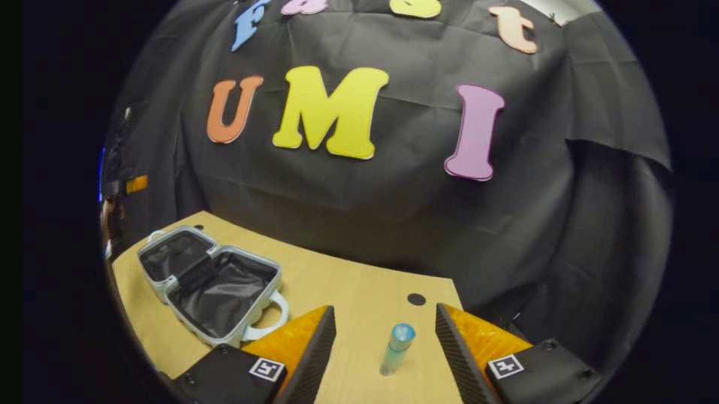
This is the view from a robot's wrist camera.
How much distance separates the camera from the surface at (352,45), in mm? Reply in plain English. Seen from the camera, the surface at (352,45) lies at a depth of 661 millimetres.
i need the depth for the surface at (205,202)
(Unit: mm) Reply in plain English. From the lens, the surface at (205,202) is about 944 millimetres away.
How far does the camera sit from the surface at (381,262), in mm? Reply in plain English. The surface at (381,262) lies at roughly 811 millimetres from the camera.
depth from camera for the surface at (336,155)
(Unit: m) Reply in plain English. The distance from the camera to the surface at (336,155) is 0.759 metres.
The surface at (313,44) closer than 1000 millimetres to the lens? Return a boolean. true
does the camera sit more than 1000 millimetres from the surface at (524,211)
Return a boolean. false
